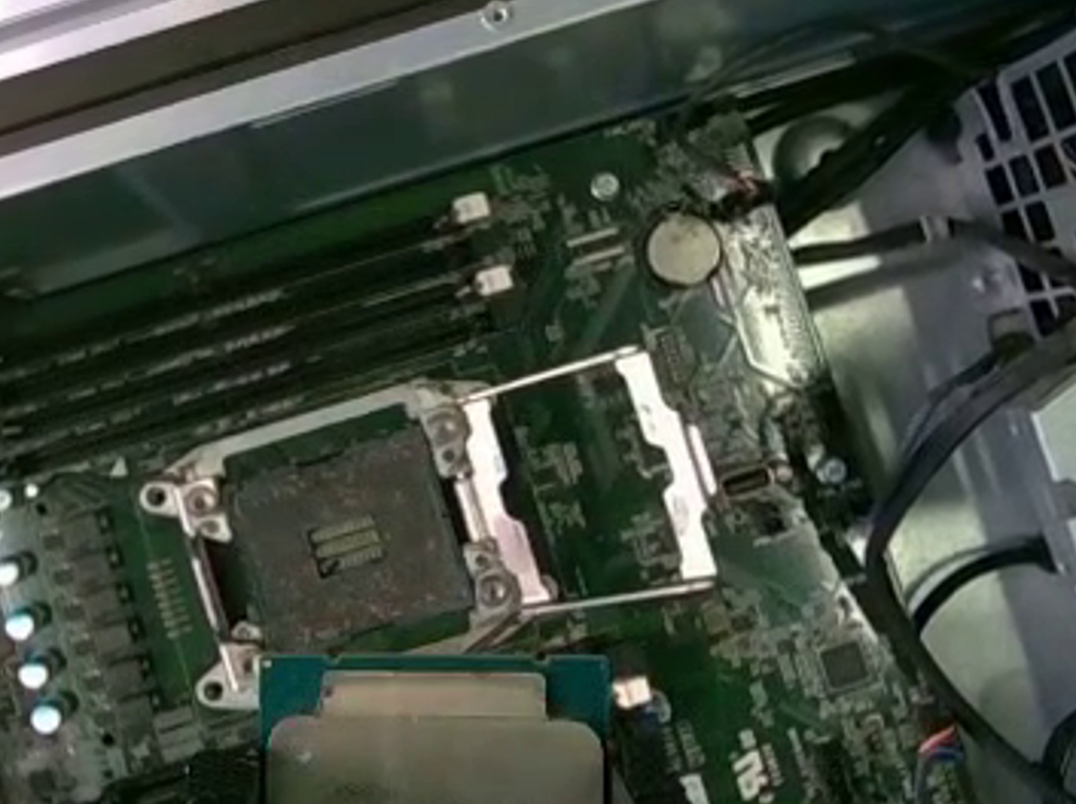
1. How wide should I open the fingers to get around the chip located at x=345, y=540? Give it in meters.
Maybe 0.058m.
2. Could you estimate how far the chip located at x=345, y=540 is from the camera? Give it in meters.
Its depth is about 0.334m.
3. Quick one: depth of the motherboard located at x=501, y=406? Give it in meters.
0.338m or so.
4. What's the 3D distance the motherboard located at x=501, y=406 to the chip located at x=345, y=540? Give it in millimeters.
Around 57mm.
